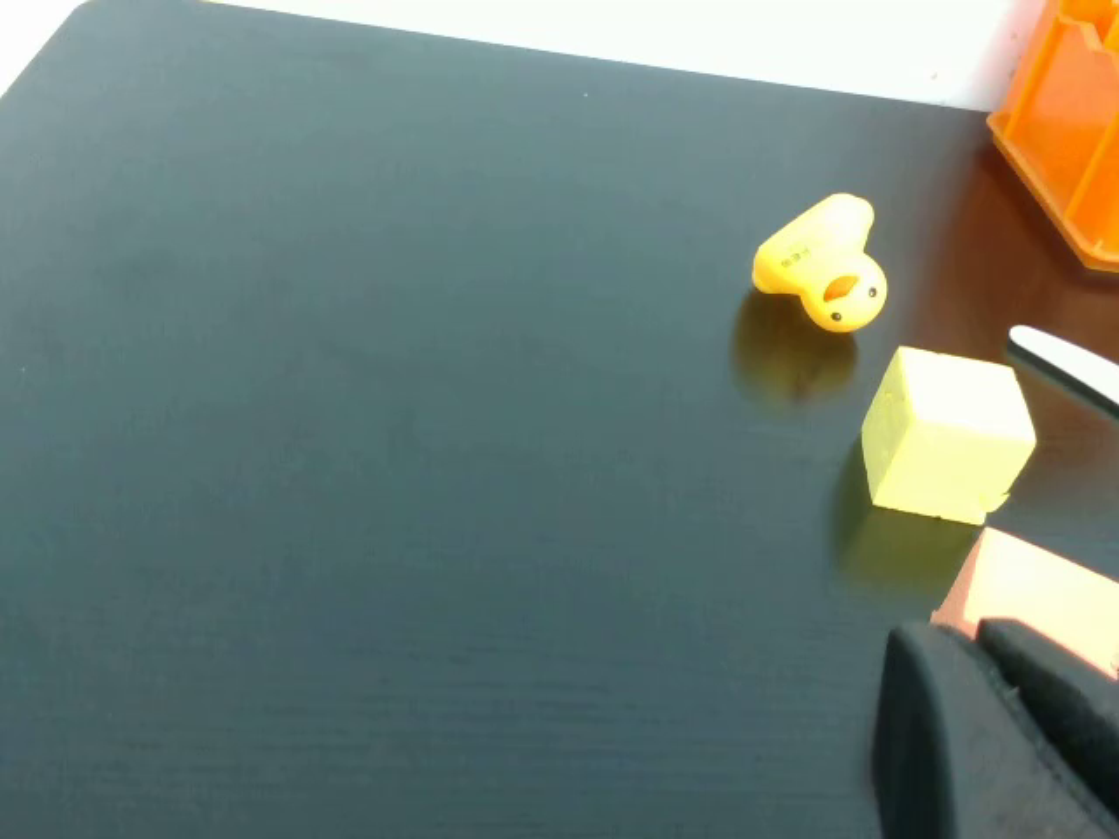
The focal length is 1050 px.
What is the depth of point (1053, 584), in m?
0.266
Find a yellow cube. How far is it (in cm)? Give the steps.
Position in the image: (950, 441)
Edge pixels: (865, 421), (1030, 452)
Apparent span = √((1030 − 865)² + (452 − 421)²) = 168 px
Actual span ≈ 5.3 cm
Depth = focal length × actual span / apparent span = 1050 × 5.3 / 168 = 33.1 cm
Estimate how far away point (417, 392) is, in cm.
34.1
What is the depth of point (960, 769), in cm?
8.1
